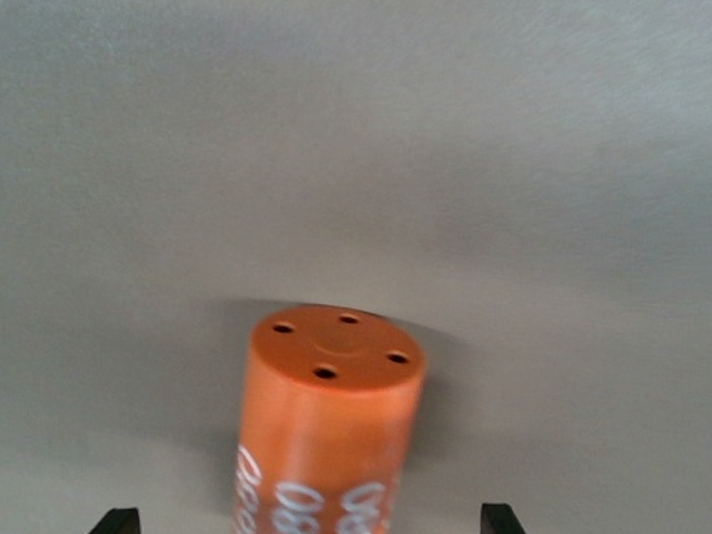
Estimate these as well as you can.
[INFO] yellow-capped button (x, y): no yellow-capped button in this image
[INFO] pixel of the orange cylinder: 322,463
